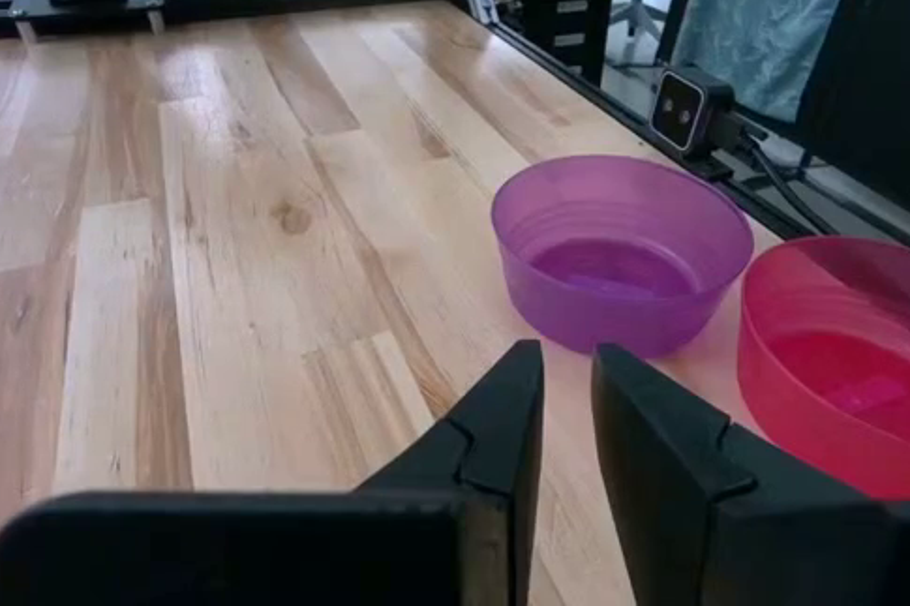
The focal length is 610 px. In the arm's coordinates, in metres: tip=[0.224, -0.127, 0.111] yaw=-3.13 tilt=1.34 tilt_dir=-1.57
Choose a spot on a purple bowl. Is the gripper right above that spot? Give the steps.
Purple bowl: at (623, 252)
Spot straight below the gripper: below the picture
Error right in the picture ≈ 0.054 m
Error up in the picture ≈ 0.206 m
Picture right, in the arm's axes = (cos(yaw), sin(yaw)) = (cos(-3.13), sin(-3.13)) = (-1.000, -0.012)
Picture up, in the arm's axes = (-sin(yaw), cos(yaw)) = (0.012, -1.000)
Move = error right * picture right + error up * picture up = 0.054 * (-1.000, -0.012) + 0.206 * (0.012, -1.000) = (-0.052, -0.207) m
Target = tip + move = (0.224, -0.127) + (-0.052, -0.207) = (0.172, -0.334) m
Distance to move = sqrt((-0.052)^2 + (-0.207)^2) = 0.213 m
Lined up (within 0.02 m)? 0.213 >= 0.02, so no
